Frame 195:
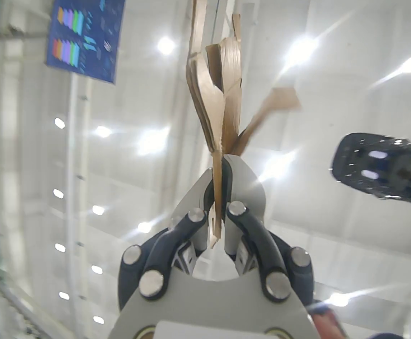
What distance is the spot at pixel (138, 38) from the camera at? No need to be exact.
About 3.8 m
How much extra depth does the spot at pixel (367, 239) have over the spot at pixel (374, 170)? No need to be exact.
About 2.7 m
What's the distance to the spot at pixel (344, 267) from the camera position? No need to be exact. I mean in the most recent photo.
About 3.3 m
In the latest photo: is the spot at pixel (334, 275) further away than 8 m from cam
No
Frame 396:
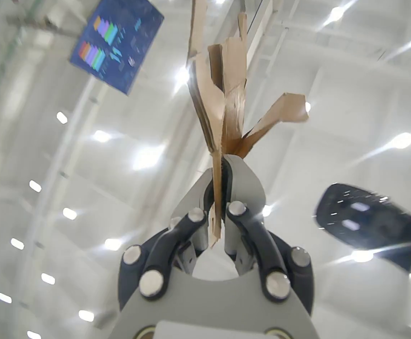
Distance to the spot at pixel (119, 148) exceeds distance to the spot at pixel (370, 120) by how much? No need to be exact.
About 1.2 m
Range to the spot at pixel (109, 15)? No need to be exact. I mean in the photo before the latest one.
About 2.7 m
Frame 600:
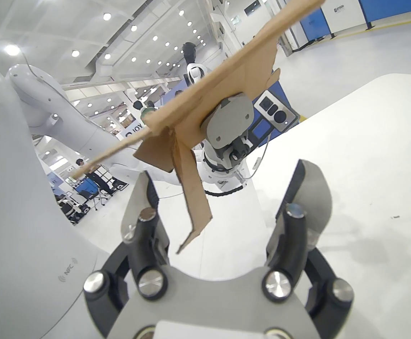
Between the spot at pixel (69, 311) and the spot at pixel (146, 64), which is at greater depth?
The spot at pixel (146, 64)
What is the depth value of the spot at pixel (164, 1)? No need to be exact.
About 4.8 m
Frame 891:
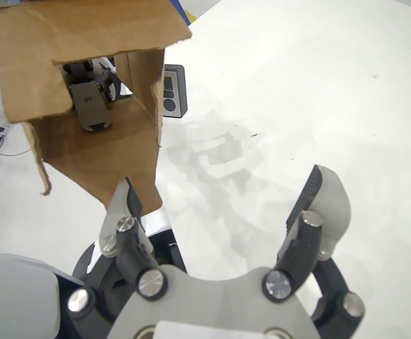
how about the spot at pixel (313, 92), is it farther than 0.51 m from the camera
No
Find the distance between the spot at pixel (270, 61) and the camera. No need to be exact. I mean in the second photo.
About 4.1 m
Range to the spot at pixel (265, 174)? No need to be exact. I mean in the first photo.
About 3.7 m
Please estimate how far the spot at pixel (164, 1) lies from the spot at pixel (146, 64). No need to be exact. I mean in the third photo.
About 2.3 m
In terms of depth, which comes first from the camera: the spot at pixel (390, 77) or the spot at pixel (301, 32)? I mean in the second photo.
The spot at pixel (390, 77)
